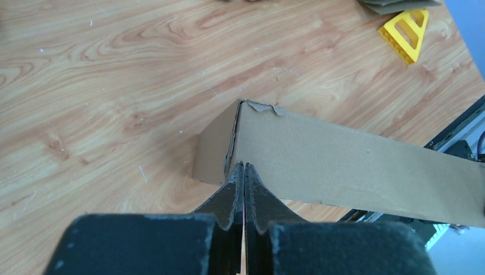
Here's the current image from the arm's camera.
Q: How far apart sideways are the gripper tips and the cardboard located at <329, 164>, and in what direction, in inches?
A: right: 2.3
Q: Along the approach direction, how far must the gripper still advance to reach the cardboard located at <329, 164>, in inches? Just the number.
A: 0.6
